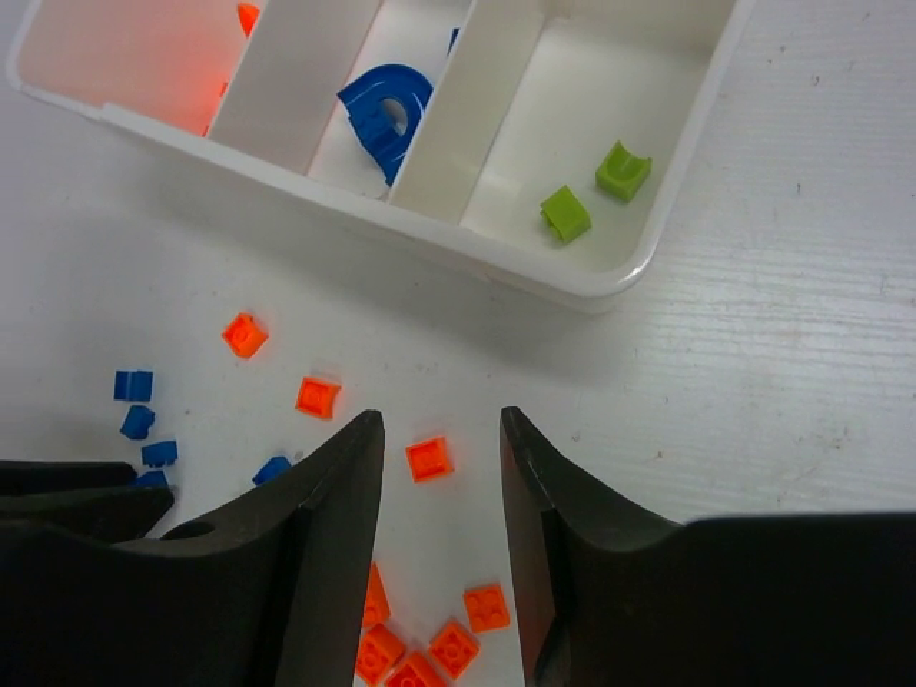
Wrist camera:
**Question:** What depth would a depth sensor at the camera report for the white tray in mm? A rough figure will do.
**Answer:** It's about 142 millimetres away.

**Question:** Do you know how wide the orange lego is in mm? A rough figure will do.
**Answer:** My estimate is 19 millimetres.

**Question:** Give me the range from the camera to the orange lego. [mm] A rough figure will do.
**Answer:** Its depth is about 238 millimetres.

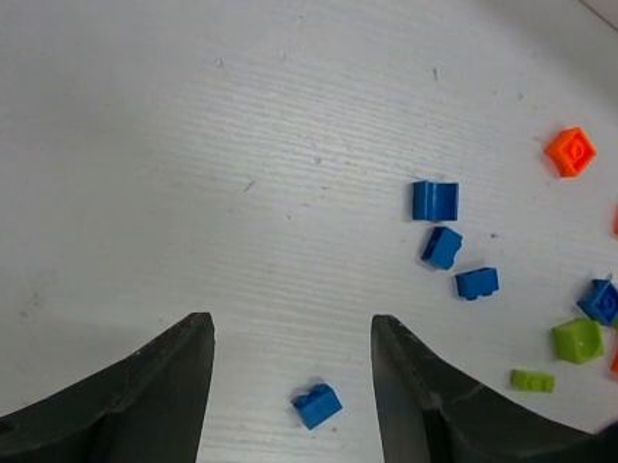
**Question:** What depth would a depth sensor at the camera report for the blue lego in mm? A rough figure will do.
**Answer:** It's about 216 millimetres away.

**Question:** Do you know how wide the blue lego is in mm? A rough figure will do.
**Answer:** My estimate is 17 millimetres.

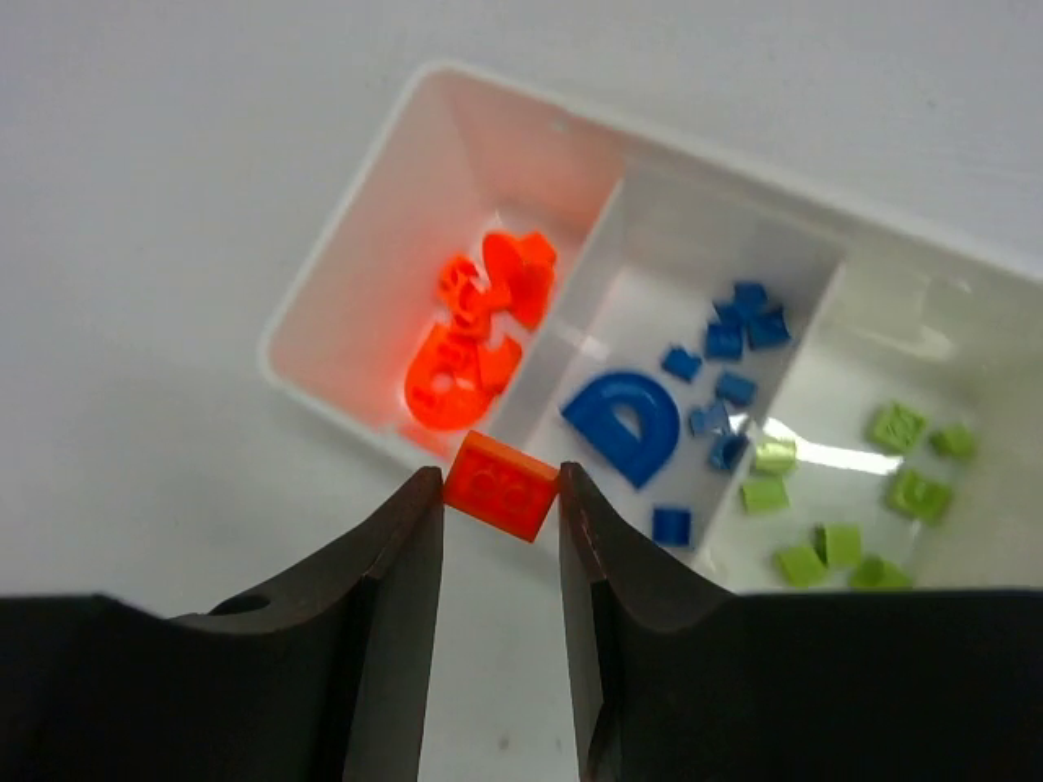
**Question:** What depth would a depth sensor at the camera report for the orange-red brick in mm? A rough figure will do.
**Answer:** It's about 137 millimetres away.

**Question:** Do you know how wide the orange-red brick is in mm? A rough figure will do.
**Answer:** My estimate is 22 millimetres.

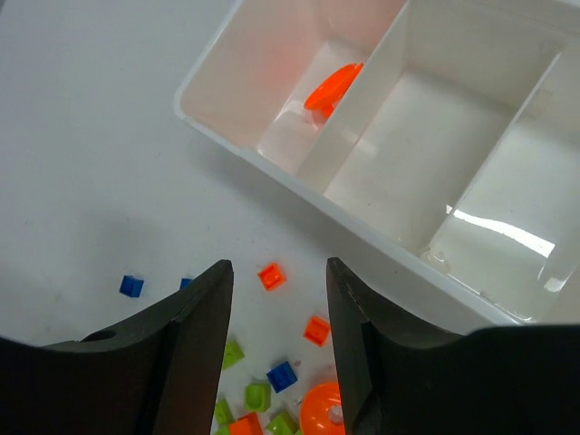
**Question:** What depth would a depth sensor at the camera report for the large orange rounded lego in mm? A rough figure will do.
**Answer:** It's about 236 millimetres away.

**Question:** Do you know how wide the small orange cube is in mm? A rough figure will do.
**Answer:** My estimate is 19 millimetres.

